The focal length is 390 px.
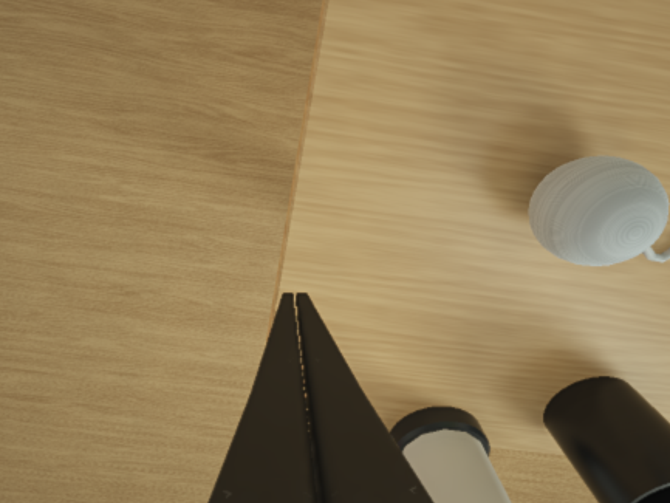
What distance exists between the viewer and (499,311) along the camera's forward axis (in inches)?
13.25

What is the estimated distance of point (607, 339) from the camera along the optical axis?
361 mm

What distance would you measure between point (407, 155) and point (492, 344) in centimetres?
18.2

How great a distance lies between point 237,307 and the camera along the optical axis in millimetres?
1019

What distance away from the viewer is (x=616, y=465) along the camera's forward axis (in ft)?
1.058

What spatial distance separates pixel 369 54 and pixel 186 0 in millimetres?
658

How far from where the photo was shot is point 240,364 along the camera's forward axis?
110.6 cm

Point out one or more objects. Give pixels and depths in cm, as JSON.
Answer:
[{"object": "ball", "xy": [598, 211], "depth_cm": 23.6}, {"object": "mug", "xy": [639, 465], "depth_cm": 31.4}]

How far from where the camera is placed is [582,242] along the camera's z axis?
0.245 metres

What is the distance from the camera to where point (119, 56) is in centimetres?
72.7

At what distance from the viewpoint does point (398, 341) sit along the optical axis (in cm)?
34.0

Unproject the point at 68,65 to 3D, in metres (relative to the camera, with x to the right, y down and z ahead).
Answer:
(-0.537, -0.374, 0.720)

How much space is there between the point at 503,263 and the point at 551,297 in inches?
2.11

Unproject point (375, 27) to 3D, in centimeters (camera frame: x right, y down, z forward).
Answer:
(2.1, -13.0, 23.3)
